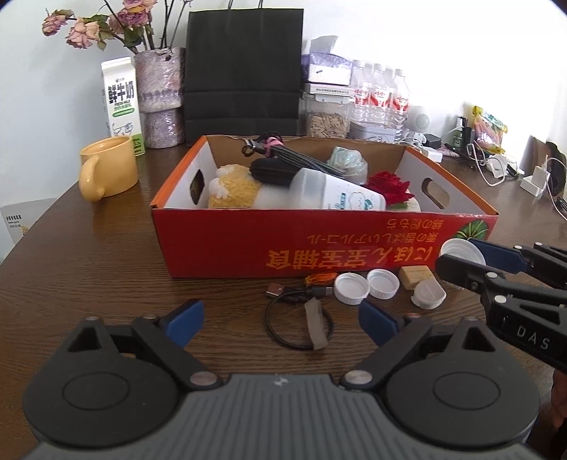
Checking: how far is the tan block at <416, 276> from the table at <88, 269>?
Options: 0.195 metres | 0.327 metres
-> 0.327 metres
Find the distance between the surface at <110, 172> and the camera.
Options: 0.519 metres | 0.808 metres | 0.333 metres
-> 0.333 metres
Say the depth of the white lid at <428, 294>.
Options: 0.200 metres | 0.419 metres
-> 0.200 metres
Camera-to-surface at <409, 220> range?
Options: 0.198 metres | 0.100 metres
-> 0.198 metres
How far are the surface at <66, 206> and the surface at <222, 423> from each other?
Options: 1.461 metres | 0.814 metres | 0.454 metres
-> 0.454 metres
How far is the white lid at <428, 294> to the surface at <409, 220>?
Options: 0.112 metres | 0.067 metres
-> 0.067 metres
